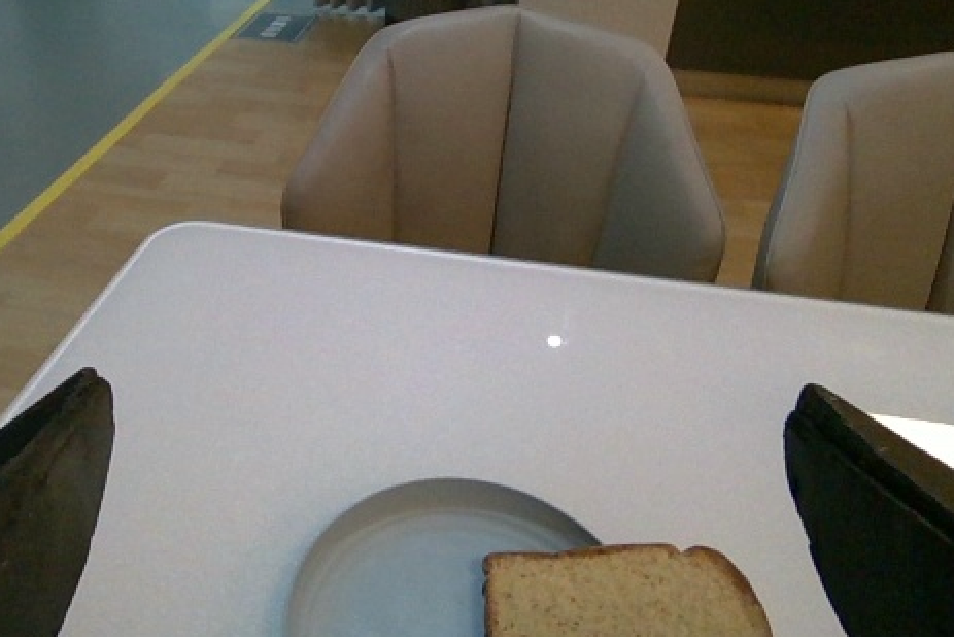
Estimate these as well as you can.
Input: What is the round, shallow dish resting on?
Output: The white table.
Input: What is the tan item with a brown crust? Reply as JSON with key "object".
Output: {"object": "slice of bread"}
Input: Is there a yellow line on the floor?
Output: Yes, at the upper left.
Input: How far forward is the plate near (382, 590), measured from the fingertips along where the gripper points (mm)? Just the number.
Output: 226
